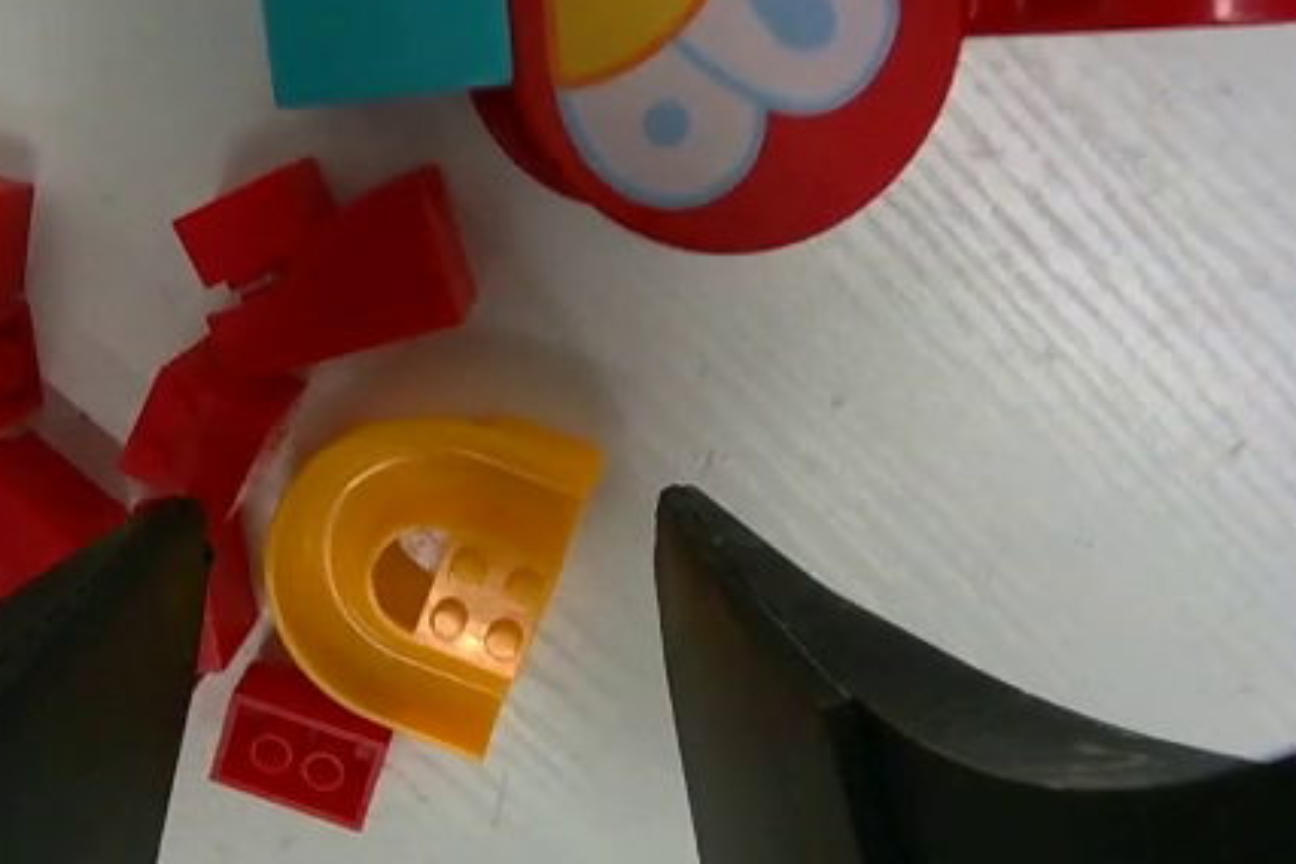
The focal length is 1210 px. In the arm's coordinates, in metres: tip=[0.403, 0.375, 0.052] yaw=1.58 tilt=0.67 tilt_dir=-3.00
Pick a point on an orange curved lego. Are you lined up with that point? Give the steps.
Orange curved lego: at (421, 649)
Going straight down, the gripper lands at: (439, 493)
Offset right in the image ≈ -0.003 m
Offset up in the image ≈ -0.023 m
Image right, in the arm's axes = (cos(yaw), sin(yaw)) = (cos(1.58), sin(1.58)) = (-0.009, 1.000)
Image up, in the arm's axes = (-sin(yaw), cos(yaw)) = (-1.000, -0.009)
Move = offset right · image right + offset up · image up = -0.003 · (-0.009, 1.000) + (-0.023) · (-1.000, -0.009) = (0.023, -0.003) m
Goal = tip + move = (0.403, 0.375) + (0.023, -0.003) = (0.426, 0.372) m
Distance to move = √(0.023² + (-0.003)²) = 0.023 m
Lined up (within 0.02 m)? 0.023 ≥ 0.02, so no
